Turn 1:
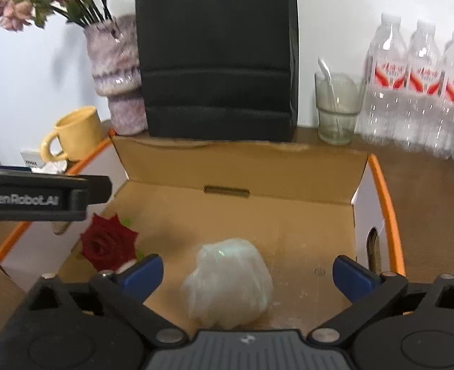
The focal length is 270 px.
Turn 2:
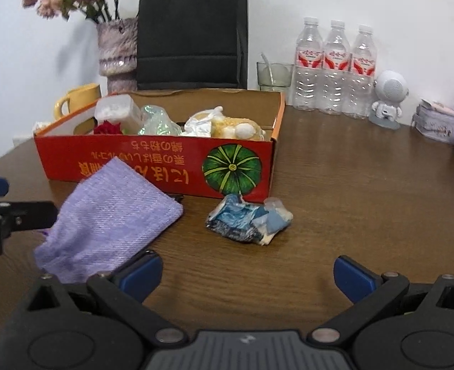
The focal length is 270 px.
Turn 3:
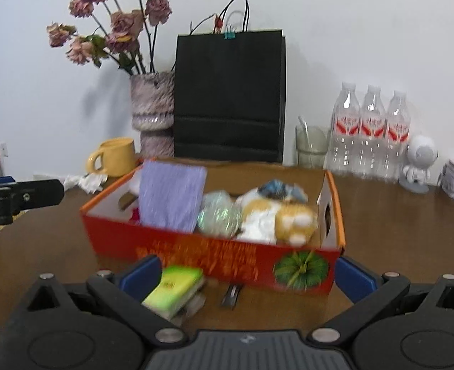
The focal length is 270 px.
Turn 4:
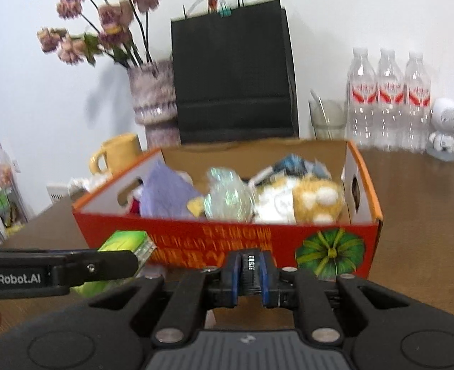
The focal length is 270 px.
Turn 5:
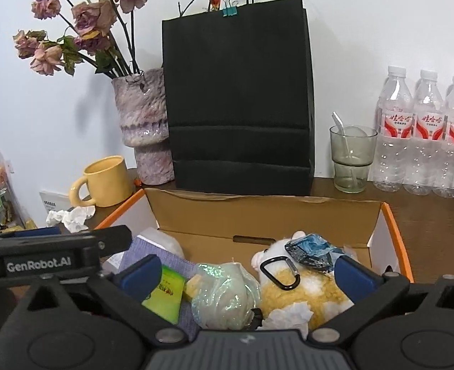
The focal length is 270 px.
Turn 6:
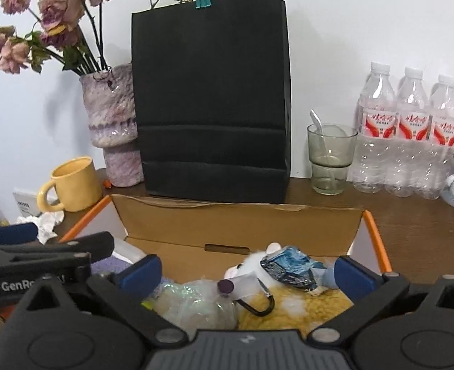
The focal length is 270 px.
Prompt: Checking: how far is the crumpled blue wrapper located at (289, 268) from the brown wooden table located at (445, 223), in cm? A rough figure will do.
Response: 33

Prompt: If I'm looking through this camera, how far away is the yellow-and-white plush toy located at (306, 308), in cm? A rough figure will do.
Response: 19

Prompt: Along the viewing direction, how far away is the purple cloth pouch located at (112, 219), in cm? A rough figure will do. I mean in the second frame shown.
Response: 23

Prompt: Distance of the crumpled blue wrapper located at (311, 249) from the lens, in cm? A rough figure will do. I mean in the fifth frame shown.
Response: 24

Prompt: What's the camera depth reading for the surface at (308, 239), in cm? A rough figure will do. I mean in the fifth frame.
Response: 25

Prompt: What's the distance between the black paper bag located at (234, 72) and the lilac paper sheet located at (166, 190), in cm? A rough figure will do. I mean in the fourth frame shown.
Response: 30

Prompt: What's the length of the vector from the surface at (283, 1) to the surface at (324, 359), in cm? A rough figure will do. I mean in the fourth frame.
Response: 65

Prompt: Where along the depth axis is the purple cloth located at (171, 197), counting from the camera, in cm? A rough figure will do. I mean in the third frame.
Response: 37

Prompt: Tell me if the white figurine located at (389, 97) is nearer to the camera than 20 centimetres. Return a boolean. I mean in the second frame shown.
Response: false

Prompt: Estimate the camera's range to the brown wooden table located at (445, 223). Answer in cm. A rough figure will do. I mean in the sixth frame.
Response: 33

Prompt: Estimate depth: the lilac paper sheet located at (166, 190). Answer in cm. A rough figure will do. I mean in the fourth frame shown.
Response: 34

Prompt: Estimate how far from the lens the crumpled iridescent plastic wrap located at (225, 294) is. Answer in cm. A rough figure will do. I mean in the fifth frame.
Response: 21

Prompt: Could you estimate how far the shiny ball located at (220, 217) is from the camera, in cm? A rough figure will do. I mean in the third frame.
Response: 36

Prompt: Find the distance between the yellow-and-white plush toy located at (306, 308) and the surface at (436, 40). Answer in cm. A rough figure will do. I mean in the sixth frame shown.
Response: 48

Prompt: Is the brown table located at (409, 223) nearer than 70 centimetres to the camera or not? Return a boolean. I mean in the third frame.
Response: true

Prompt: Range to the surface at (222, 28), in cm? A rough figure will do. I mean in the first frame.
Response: 33

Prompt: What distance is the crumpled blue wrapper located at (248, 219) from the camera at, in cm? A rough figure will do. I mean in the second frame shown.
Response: 23

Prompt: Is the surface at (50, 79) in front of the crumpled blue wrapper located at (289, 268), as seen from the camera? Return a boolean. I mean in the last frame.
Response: false

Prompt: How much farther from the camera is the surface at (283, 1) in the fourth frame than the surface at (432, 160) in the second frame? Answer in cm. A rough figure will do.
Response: 11

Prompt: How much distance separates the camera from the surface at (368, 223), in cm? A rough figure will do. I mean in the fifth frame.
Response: 29

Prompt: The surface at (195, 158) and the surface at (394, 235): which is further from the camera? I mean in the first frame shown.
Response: surface at (195, 158)

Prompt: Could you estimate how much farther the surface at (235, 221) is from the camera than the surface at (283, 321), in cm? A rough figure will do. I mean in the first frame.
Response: 10

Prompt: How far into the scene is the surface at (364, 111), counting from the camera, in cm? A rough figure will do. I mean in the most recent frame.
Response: 38

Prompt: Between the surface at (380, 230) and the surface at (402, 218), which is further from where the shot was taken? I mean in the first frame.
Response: surface at (402, 218)

